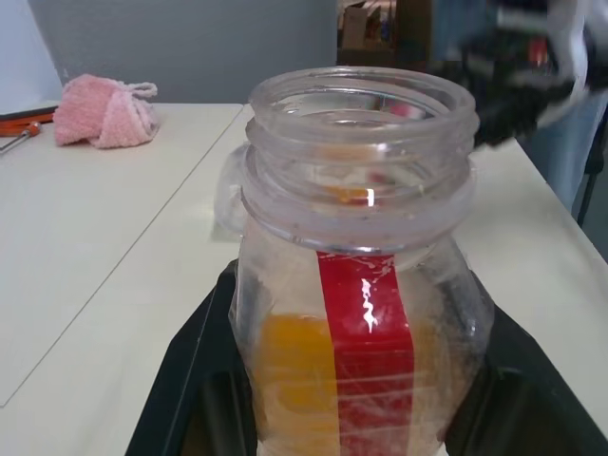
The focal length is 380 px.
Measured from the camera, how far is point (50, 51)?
702mm

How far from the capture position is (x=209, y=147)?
0.497 meters

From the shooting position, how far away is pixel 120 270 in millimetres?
305

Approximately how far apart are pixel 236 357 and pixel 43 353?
246mm

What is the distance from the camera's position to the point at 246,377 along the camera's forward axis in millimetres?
62

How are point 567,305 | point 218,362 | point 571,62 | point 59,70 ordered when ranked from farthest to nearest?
1. point 59,70
2. point 567,305
3. point 571,62
4. point 218,362

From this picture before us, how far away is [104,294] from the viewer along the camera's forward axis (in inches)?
11.16

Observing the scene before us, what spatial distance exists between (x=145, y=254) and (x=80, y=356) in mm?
103

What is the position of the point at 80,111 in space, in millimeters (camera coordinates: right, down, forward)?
(-298, -160, 499)

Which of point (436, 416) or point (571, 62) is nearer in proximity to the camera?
point (436, 416)

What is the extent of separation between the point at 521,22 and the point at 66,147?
54.9cm

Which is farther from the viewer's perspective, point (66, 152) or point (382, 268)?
point (66, 152)

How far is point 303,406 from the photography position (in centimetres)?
6.3

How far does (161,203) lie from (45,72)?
53.5 centimetres

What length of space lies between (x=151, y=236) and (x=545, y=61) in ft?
1.036

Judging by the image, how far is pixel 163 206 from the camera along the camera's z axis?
0.383 metres

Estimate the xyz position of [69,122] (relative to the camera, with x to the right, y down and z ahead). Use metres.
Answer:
(-0.314, -0.147, 0.501)

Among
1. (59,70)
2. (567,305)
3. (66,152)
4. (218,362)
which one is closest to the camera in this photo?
(218,362)

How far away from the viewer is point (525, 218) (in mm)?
343

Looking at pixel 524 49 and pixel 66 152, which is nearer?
pixel 524 49

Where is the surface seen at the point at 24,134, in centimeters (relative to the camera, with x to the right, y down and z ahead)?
(-41.2, -14.3, 55.0)

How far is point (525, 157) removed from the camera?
18.19 inches

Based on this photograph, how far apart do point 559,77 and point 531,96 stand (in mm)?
16
